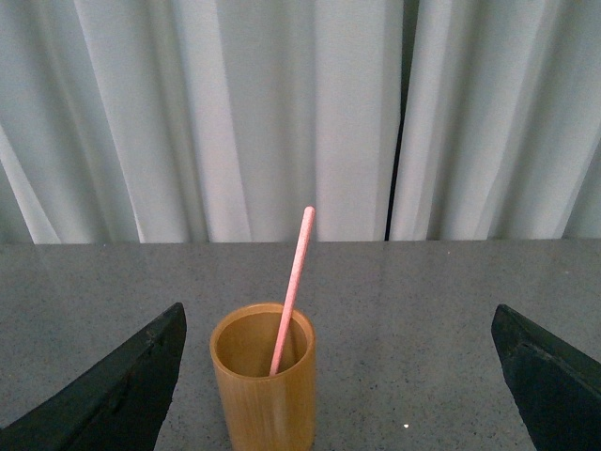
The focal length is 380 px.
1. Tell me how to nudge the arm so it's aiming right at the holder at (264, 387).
3.4 cm to the left and 16.0 cm down.
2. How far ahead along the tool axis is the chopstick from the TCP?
17.0 cm in the pointing direction.
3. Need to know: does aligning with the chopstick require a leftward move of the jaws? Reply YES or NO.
YES
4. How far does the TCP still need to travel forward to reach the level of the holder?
About 9.8 cm.
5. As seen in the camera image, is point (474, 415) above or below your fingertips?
Point (474, 415) appears below the fingertips in the camera image.
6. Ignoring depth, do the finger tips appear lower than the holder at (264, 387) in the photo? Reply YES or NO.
NO.
